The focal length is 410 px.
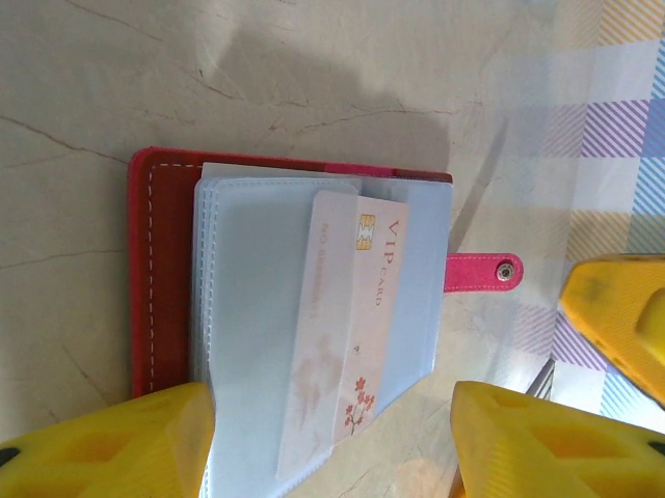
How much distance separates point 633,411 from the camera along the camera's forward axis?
64.9 cm

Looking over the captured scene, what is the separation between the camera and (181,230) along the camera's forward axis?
0.086 m

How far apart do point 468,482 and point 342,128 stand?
106 millimetres

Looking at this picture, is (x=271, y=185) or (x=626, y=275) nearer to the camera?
(x=271, y=185)

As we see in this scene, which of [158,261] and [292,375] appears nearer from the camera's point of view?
[158,261]

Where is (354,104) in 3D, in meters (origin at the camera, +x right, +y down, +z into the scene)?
(0.010, -0.050, 0.140)

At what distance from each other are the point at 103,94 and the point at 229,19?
0.122 ft

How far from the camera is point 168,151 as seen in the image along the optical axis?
0.273 ft

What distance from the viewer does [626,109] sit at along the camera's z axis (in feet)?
2.100

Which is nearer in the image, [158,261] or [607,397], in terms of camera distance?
[158,261]

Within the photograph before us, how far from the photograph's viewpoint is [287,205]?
0.099 m

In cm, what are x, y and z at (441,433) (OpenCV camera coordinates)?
(7.4, 11.9, 26.3)

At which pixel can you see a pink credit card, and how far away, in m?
[348,332], 0.132 m

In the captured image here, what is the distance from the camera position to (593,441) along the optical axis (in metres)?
0.067

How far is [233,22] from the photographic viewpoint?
9.6 cm

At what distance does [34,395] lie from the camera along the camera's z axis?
0.074 m

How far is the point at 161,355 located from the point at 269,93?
0.233ft

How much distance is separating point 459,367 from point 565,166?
37.4 centimetres
